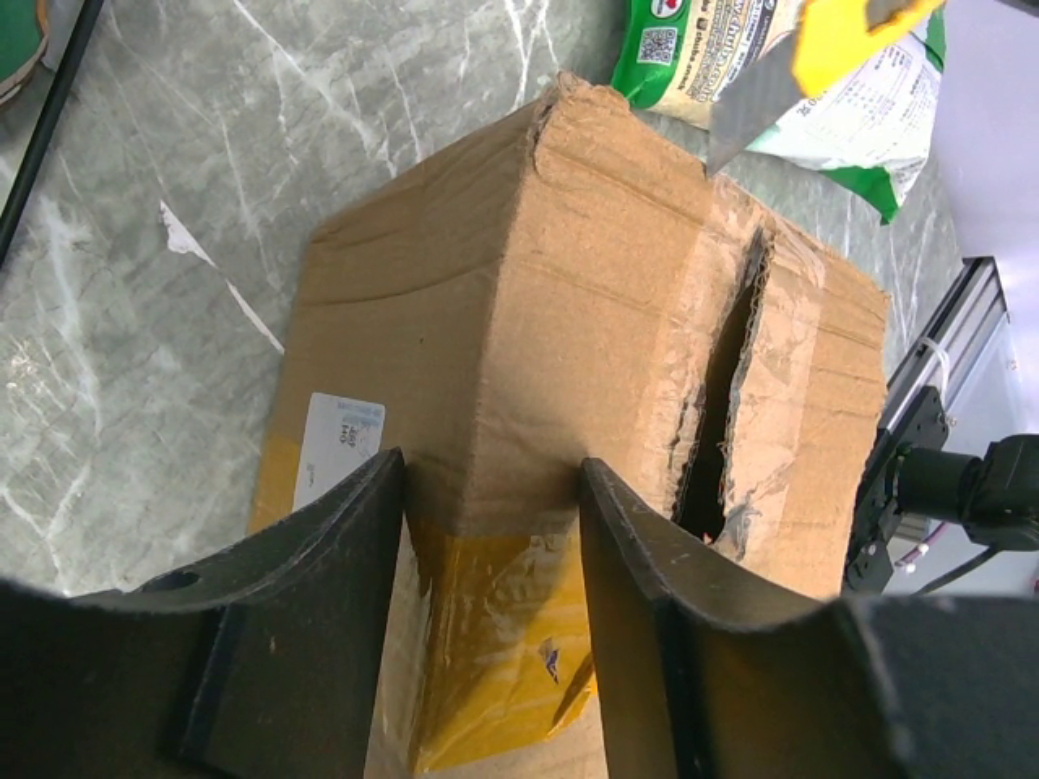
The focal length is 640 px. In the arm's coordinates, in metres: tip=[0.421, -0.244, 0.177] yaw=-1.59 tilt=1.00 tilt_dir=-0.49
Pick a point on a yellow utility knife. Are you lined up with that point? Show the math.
Yellow utility knife: pixel (838, 33)
Going straight down, the gripper lands at: (492, 468)
Error right in the image ~ 0.067 m
Error up in the image ~ 0.102 m
Image right, in the arm's axes = (cos(yaw), sin(yaw)) = (cos(-1.59), sin(-1.59)) = (-0.019, -1.000)
Image up, in the arm's axes = (-sin(yaw), cos(yaw)) = (1.000, -0.019)
Move = error right * image right + error up * image up = 0.067 * (-0.019, -1.000) + 0.102 * (1.000, -0.019) = (0.101, -0.069) m
Target = tip + move = (0.421, -0.244) + (0.101, -0.069) = (0.522, -0.313) m
Distance to move = sqrt(0.101**2 + (-0.069)**2) = 0.122 m
Lined up (within 0.02 m)? 0.122 >= 0.02, so no
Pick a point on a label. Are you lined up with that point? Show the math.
Label: pixel (344, 429)
Going straight down, the gripper lands at: (492, 468)
Error right in the image ~ -0.015 m
Error up in the image ~ 0.005 m
Image right, in the arm's axes = (cos(yaw), sin(yaw)) = (cos(-1.59), sin(-1.59)) = (-0.019, -1.000)
Image up, in the arm's axes = (-sin(yaw), cos(yaw)) = (1.000, -0.019)
Move = error right * image right + error up * image up = -0.015 * (-0.019, -1.000) + 0.005 * (1.000, -0.019) = (0.005, 0.015) m
Target = tip + move = (0.421, -0.244) + (0.005, 0.015) = (0.426, -0.229) m
Distance to move = sqrt(0.005**2 + 0.015**2) = 0.016 m
Lined up (within 0.02 m)? 0.016 < 0.02, so yes
